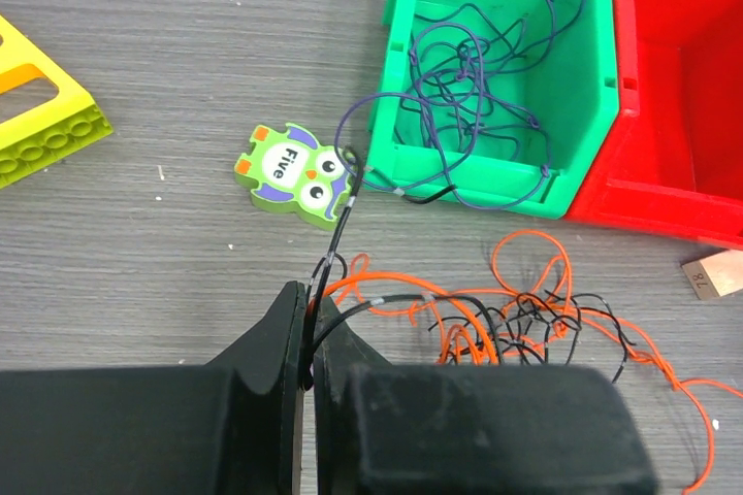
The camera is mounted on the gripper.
**Moving the center of a region of interest from the owl block at (291, 172) over to the small wooden block at (720, 273), is the horizontal move to the left or right? Format: JSON**
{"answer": "right"}

**Suppose the owl block at (291, 172) is dragged straight away from the small wooden block at (720, 273). Which way does it move in the camera's view, left or right? Format: JSON**
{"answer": "left"}

